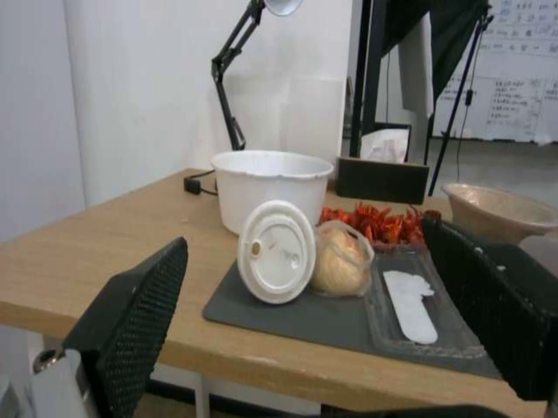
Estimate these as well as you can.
- Depth estimate for the wrapped bun @ (342, 260), please. [centimetres]
- Looks like 32.8cm.
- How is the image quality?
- The photo is evenly lit but a little soft and grainy.
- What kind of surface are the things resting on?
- A light wooden tabletop with a dark grey mat
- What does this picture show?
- A gripper's dark fingers frame a table holding a large white bowl, a white lid, a bun-like item in clear plastic, a clear tray with a white object in it, some red items and a beige bowl.
- distance camera the point at (21, 235)
[centimetres]
- It's roughly 42.2cm from the lens.
